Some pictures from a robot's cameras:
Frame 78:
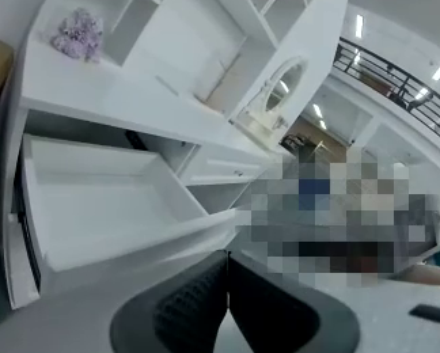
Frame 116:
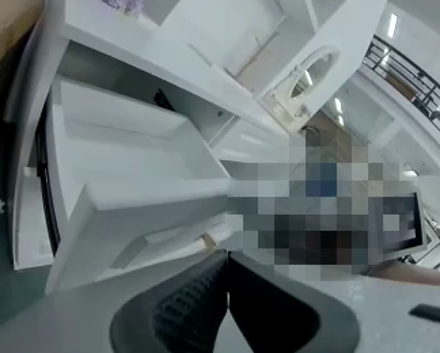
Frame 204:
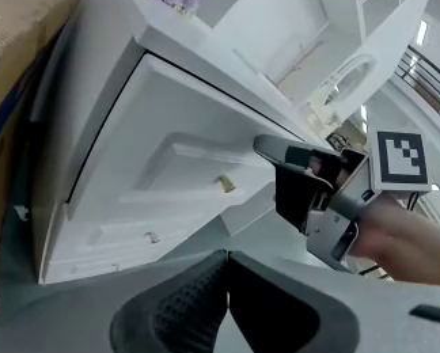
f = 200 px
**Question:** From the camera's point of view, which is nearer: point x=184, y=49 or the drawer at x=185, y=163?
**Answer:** point x=184, y=49

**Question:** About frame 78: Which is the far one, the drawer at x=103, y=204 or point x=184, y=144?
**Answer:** point x=184, y=144

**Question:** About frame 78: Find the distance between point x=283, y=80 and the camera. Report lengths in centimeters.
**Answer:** 193.8 cm

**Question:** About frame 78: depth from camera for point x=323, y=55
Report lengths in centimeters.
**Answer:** 194.9 cm

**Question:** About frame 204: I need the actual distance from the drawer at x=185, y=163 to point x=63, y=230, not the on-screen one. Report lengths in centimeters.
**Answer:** 21.3 cm

